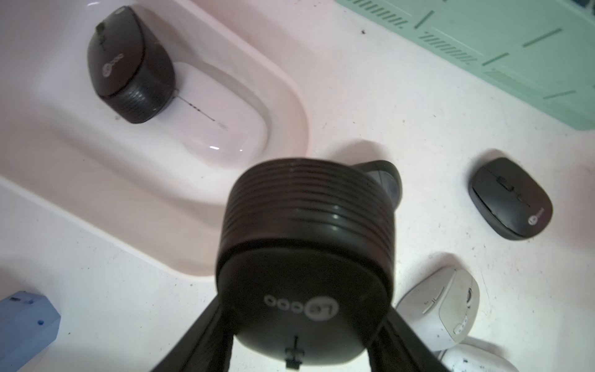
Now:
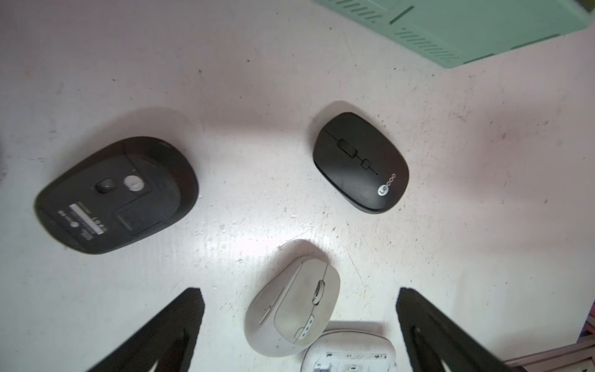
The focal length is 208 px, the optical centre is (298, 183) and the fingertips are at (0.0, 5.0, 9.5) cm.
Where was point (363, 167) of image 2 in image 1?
[518, 200]
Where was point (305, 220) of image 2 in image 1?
[452, 237]
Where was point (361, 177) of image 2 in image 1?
[515, 207]
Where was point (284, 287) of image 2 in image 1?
[445, 287]
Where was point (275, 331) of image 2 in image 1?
[439, 321]
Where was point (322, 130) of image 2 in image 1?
[481, 168]
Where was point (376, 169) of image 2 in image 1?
[529, 202]
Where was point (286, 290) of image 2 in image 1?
[447, 289]
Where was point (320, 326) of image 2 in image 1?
[469, 328]
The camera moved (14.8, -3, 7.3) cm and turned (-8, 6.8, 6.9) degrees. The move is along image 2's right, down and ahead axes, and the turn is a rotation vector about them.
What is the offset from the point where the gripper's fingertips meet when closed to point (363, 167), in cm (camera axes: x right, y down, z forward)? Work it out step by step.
In image 1: (518, 200)
Lens distortion: small
Without the rotation = (518, 200) rotated by (8, -6.8, -6.9) degrees = (471, 148)
Parallax in x = 471 - 363 = 108 px
Pixels from centre = 471 - 298 = 173 px
Depth = (focal length × move right - pixels from centre × move ahead) / parallax = (208 × 14.8 - 173 × 7.3) / 108 = (3078.4 - 1262.9) / 108 = 1815.5 / 108 = 16.8 cm
Right of the camera = (x - centre x) × depth / focal length = (363 - 298) × 16.8 / 208 = 5.2 cm
Down from the camera = (y - centre y) × depth / focal length = (167 - 183) × 16.8 / 208 = -1.3 cm
From the fingertips = (right, down, depth) - fingertips = (5.2, -1.3, 16.8) - (0.0, 5.0, 9.5) = (5.2, -6.3, 7.3) cm
Between the fingers? no
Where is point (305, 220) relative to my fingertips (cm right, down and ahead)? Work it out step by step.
In image 1: (452, 237)
Lens distortion: small
Without the rotation = (452, 237) rotated by (8, -6.8, -6.9) degrees = (417, 189)
Parallax in x = 417 - 305 = 112 px
Pixels from centre = 417 - 298 = 119 px
Depth = (focal length × move right - pixels from centre × move ahead) / parallax = (208 × 14.8 - 119 × 7.3) / 112 = (3078.4 - 868.7) / 112 = 2209.7 / 112 = 19.7 cm
Right of the camera ≈ 0.6 cm
Down from the camera ≈ 3.3 cm
From the fingertips = (right, down, depth) - fingertips = (0.6, 3.3, 19.7) - (0.0, 5.0, 9.5) = (0.6, -1.7, 10.2) cm
Between the fingers? no
